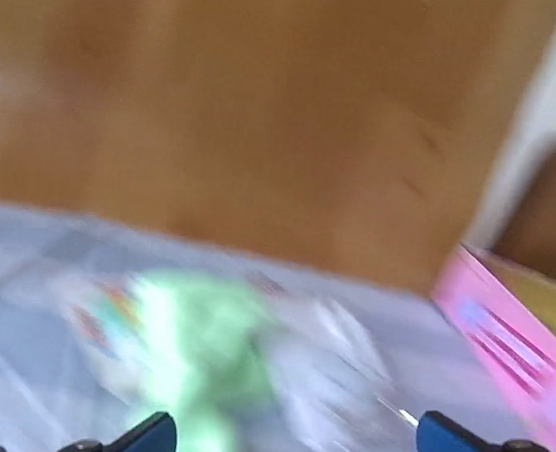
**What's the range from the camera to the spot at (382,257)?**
roughly 19.9 inches

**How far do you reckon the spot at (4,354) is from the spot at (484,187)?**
roughly 20.1 inches

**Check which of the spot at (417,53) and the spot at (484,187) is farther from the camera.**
the spot at (484,187)

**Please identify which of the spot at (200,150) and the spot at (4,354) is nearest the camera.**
the spot at (4,354)

